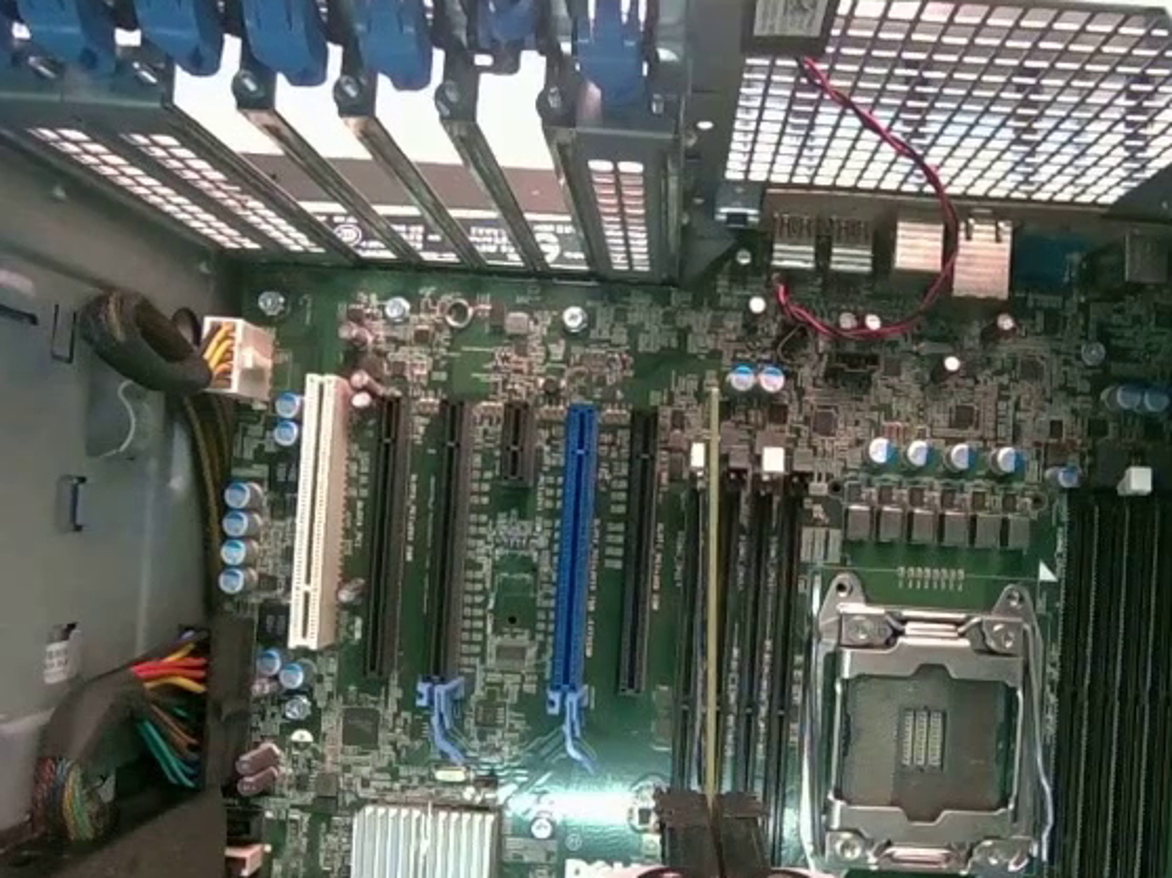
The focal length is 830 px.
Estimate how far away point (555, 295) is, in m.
0.27
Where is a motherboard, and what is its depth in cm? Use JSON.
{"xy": [591, 547], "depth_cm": 26.9}
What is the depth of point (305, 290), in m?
0.27
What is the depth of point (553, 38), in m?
0.16
